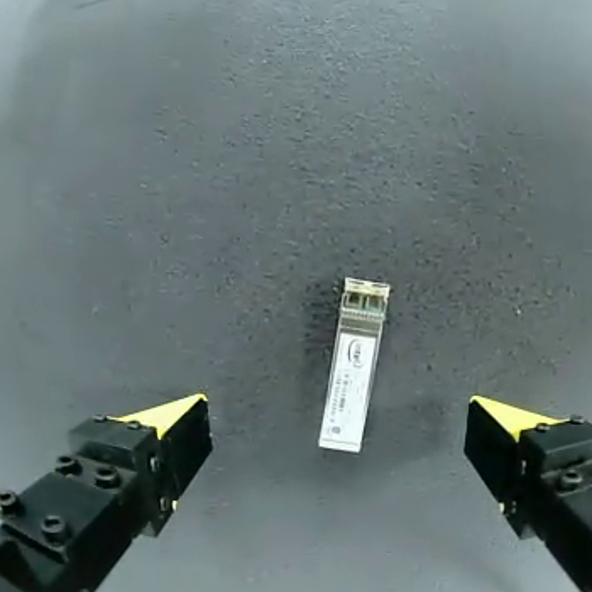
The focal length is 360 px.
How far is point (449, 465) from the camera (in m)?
0.11
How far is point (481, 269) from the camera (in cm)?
11.8
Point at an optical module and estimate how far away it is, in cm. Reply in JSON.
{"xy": [354, 367], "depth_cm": 10.8}
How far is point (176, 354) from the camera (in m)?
0.12
